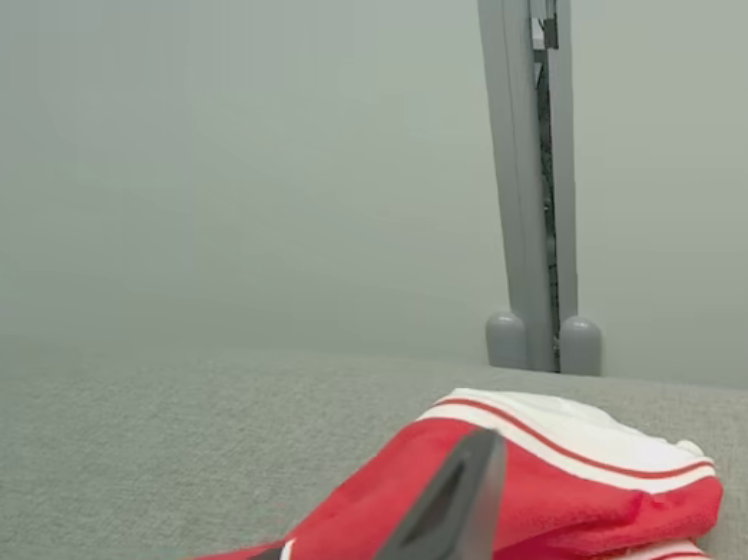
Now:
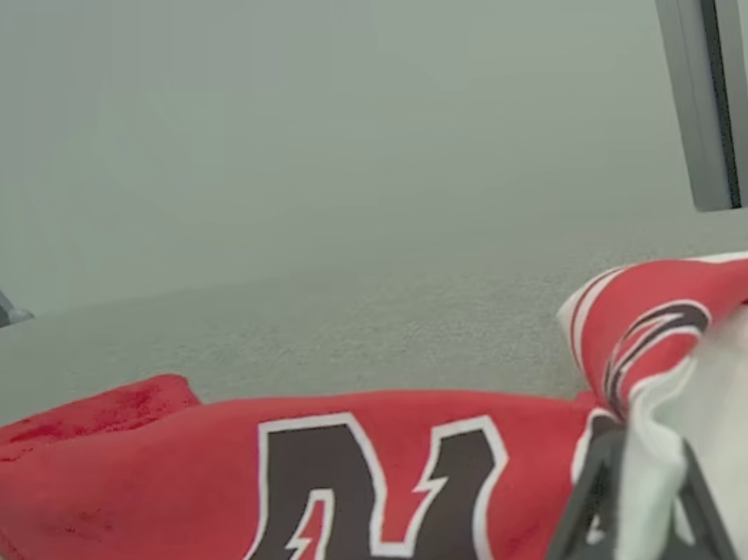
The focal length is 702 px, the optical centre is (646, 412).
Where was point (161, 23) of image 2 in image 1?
out of view
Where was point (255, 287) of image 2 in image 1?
out of view
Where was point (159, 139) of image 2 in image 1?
out of view
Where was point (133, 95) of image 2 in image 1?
out of view
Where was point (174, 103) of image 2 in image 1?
out of view
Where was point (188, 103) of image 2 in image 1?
out of view
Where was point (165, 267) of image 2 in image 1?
out of view
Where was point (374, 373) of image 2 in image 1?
out of view
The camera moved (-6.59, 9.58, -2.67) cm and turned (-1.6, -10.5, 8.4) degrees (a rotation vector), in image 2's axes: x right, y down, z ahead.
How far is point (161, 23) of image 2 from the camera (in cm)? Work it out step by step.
Match in image 1: out of view, so can't triangulate
Estimated depth ≈ 65.5 cm
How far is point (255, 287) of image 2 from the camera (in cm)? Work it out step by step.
Match in image 1: out of view, so can't triangulate
Estimated depth ≈ 43.9 cm
